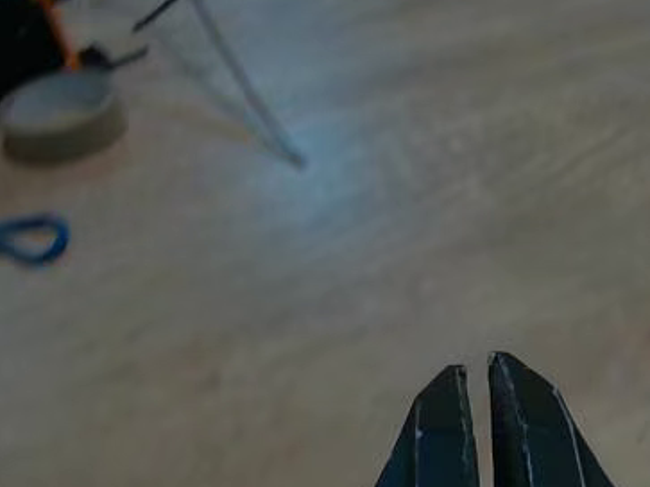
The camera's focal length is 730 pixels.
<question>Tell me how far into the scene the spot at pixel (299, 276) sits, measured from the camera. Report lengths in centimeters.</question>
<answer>Estimated at 25.4 cm.</answer>
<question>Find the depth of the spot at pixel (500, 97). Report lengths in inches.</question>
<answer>Maybe 12.7 in.</answer>
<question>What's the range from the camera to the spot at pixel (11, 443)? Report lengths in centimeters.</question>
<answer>The depth is 21.9 cm.</answer>
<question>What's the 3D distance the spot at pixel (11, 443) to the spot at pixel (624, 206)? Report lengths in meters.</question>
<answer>Estimated: 0.217 m.</answer>
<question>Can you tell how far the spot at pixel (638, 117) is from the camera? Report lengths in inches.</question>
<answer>Roughly 11.9 in from the viewpoint.</answer>
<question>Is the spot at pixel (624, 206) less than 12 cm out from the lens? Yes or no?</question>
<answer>No.</answer>
